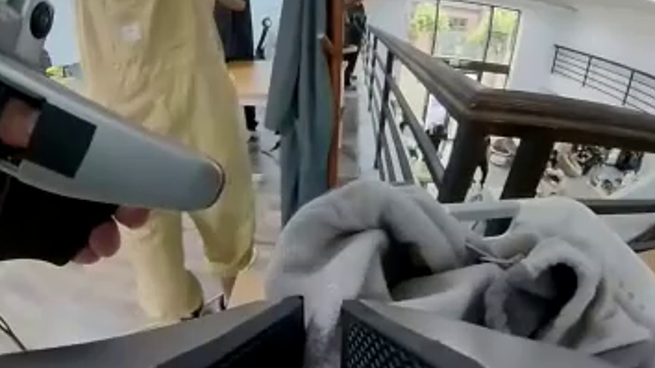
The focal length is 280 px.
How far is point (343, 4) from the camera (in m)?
0.576
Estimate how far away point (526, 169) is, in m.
0.478
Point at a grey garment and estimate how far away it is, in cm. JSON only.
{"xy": [302, 87], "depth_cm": 63.6}
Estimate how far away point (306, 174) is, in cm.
73.7
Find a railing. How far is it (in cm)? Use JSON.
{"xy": [539, 121], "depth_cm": 41.2}
